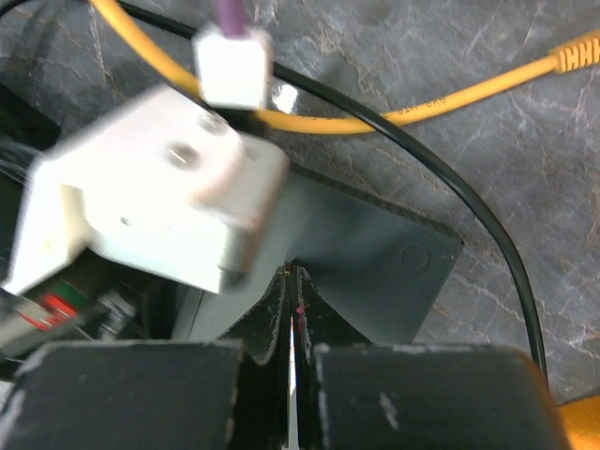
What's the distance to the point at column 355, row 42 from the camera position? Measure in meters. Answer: 0.148m.
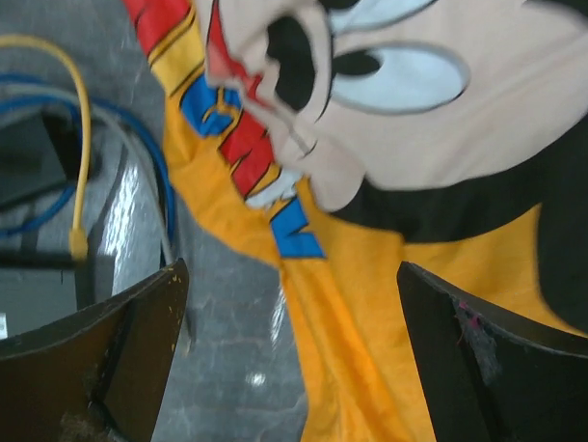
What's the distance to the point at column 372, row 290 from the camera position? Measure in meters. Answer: 0.256m.
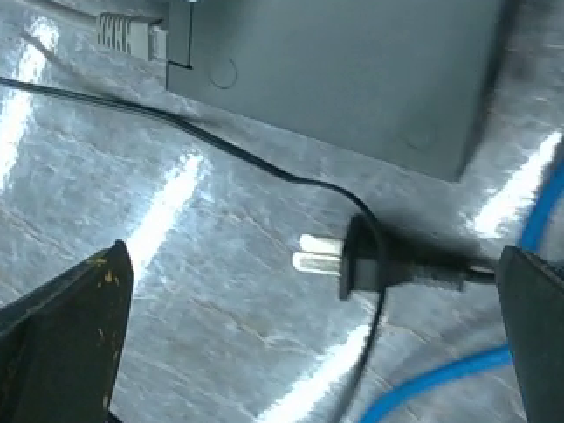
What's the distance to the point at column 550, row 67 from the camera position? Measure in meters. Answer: 0.187m.
